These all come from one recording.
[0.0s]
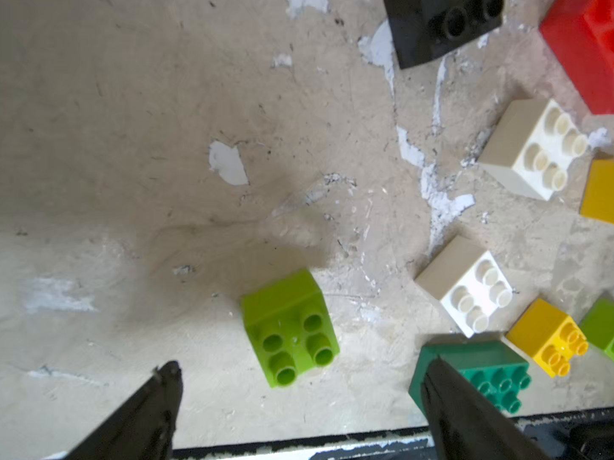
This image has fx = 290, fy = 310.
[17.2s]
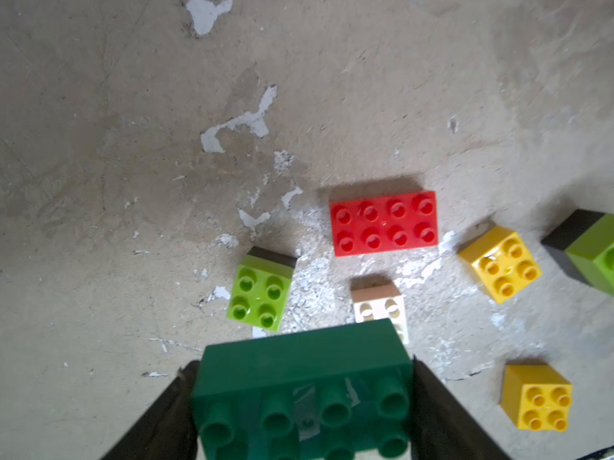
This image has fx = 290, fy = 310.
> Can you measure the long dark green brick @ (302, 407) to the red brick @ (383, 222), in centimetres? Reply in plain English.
Roughly 11.6 centimeters.
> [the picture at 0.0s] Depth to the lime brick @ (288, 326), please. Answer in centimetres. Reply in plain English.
10.8 centimeters from the camera.
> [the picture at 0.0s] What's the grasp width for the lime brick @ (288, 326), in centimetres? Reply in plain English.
I'd say 3.1 centimeters.
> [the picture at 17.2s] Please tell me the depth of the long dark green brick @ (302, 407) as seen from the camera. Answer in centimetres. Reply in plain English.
7.9 centimeters.
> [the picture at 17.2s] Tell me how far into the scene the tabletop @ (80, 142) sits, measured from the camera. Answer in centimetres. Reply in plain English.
About 19.3 centimeters from the camera.
